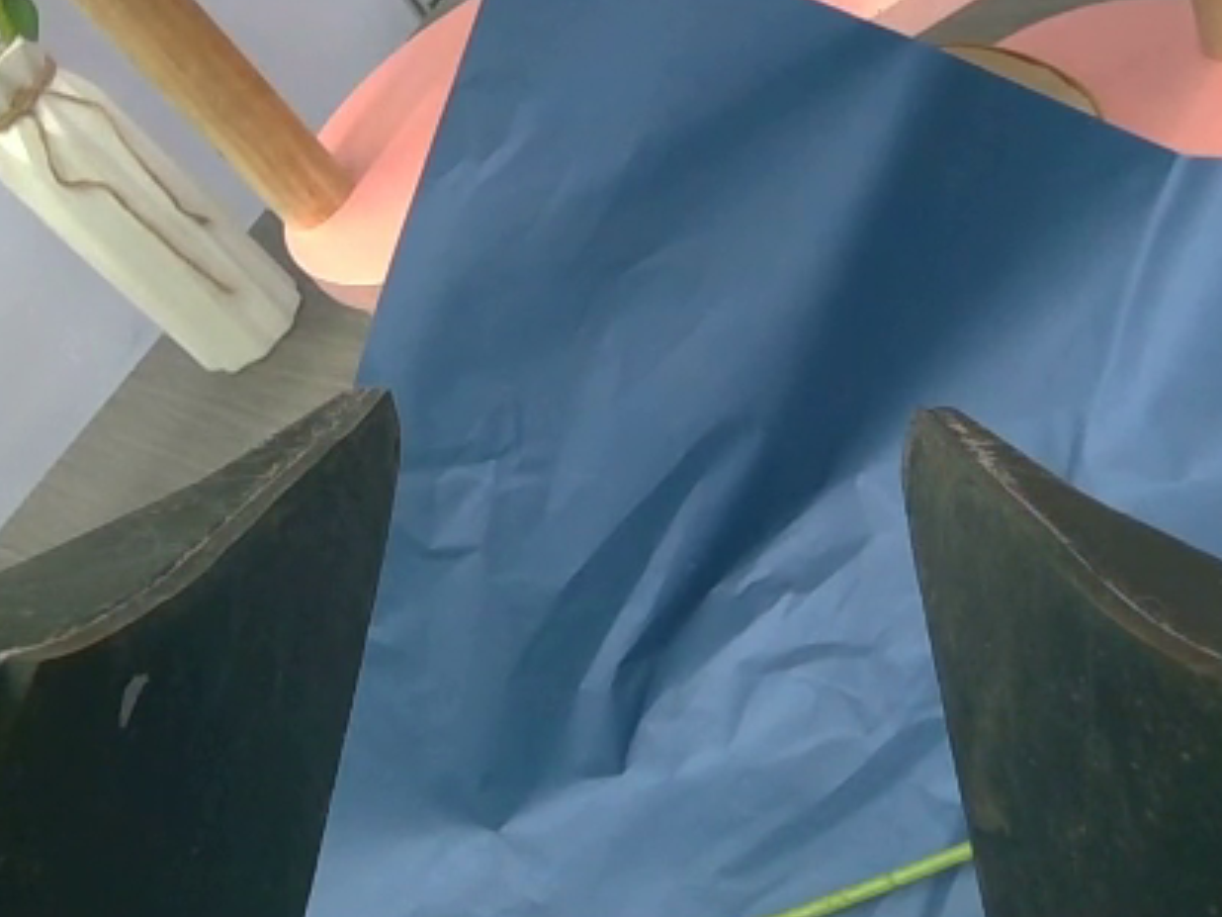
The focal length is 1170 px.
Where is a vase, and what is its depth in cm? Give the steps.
Position in the image: (57, 143)
Edge pixels: (71, 248), (162, 154)
Size in the image = sqrt((162 - 71)^2 + (248 - 154)^2) = 131 px
Real size ≈ 7.6 cm
Depth = focal length * real size / size in the image = 1170 * 7.6 / 131 = 67.9 cm
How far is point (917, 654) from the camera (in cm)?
41.5
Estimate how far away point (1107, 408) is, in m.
0.424
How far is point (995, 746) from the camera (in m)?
0.110
